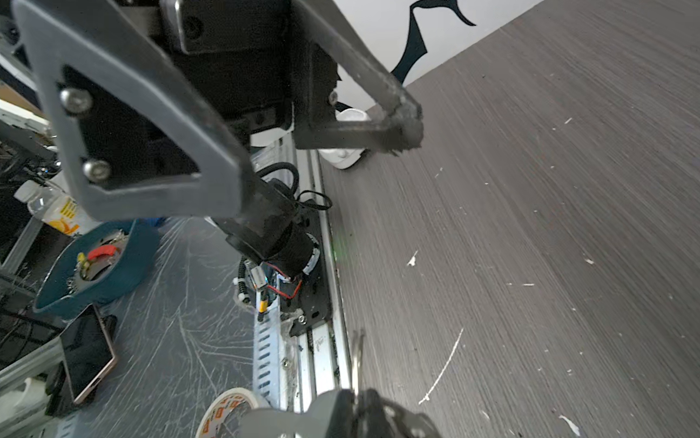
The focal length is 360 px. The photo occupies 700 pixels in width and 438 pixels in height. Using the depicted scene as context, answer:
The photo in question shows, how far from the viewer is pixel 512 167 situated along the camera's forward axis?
1.417 ft

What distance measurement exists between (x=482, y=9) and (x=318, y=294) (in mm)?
549

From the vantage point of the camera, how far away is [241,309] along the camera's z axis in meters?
0.526

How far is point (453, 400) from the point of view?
13.17 inches

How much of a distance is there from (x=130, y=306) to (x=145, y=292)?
3.2 cm

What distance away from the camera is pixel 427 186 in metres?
0.484

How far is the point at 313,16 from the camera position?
0.499ft

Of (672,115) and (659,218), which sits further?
(672,115)

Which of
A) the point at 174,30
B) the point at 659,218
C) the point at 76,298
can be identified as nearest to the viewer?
the point at 174,30

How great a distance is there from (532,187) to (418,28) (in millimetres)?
381

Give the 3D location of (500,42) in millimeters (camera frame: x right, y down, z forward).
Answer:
(241, -266, 566)

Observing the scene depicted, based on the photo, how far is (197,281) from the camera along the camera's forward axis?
2.003 feet

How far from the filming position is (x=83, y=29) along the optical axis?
98 millimetres

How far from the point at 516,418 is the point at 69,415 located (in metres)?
0.651

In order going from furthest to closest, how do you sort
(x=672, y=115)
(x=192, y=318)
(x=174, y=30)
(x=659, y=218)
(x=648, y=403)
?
(x=192, y=318)
(x=672, y=115)
(x=659, y=218)
(x=648, y=403)
(x=174, y=30)

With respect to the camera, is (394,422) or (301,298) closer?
(394,422)

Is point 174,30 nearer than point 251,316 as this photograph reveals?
Yes

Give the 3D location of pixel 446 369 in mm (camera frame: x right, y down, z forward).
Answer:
(92, 133, 352)

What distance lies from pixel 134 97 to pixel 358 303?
37.0 cm

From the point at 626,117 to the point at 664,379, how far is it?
10.18 inches

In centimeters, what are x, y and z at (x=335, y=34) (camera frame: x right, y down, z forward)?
(-0.6, -7.1, 14.6)

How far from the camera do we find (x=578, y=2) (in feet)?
1.732

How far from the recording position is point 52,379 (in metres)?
0.630
